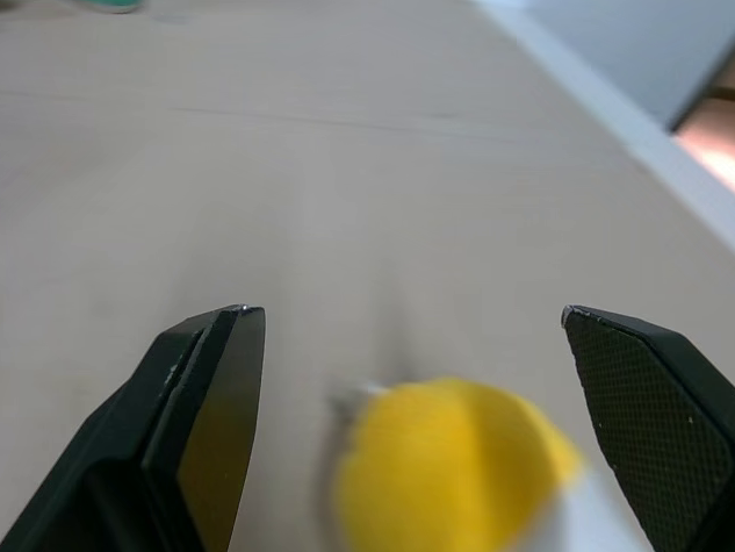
Find the depth of the spot at pixel (649, 153). Answer: 38.1 cm.
What's the distance to the spot at pixel (181, 356) from the camera position? Answer: 6.9 cm.
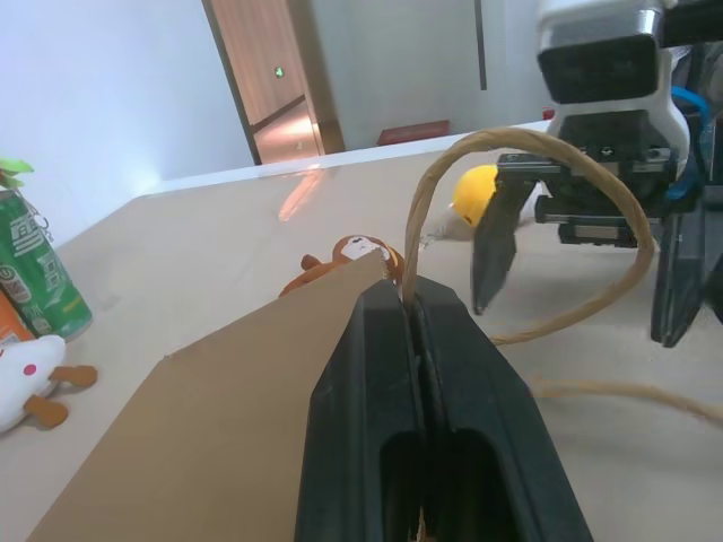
Find the depth of the spot at pixel (496, 254). Answer: 20.8 cm.
What's the distance to the spot at pixel (493, 283) from the camera position? Answer: 20.7 cm.
